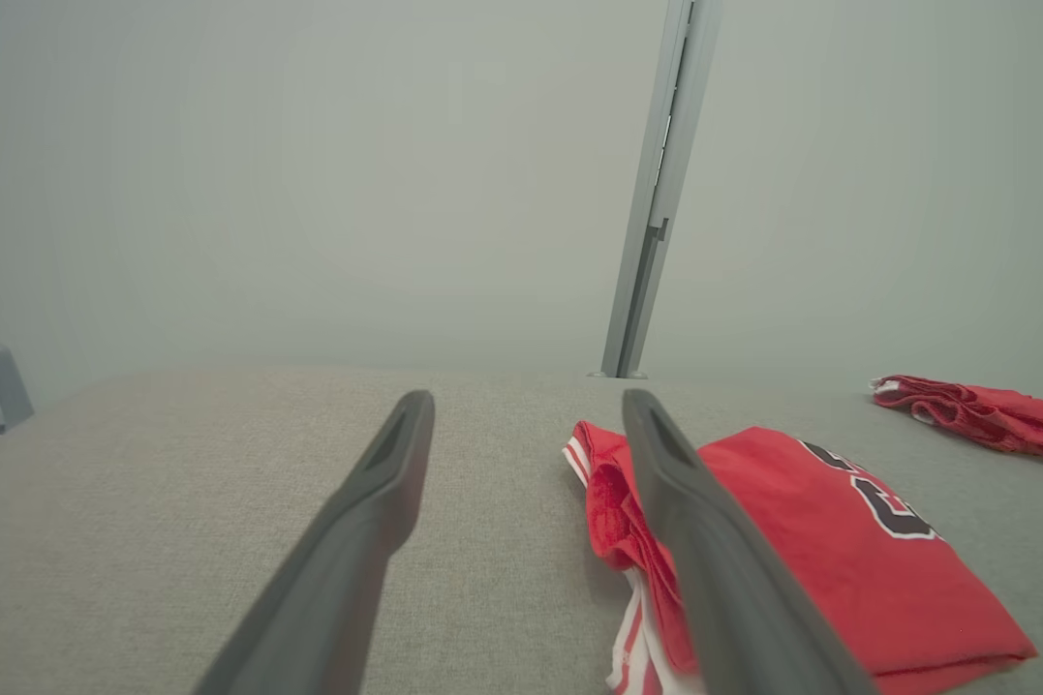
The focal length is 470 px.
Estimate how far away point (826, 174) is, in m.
0.723
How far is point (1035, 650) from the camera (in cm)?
22.4
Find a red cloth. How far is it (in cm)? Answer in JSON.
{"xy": [1012, 422], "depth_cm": 42.8}
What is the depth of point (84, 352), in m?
0.681
